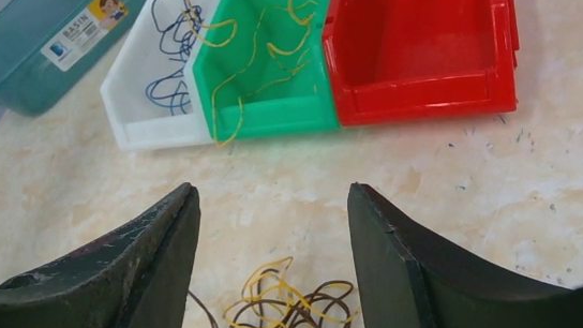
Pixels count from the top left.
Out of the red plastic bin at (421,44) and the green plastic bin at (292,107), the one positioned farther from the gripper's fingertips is the red plastic bin.
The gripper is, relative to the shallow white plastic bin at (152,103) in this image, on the right.
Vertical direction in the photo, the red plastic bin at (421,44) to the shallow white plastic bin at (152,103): down.
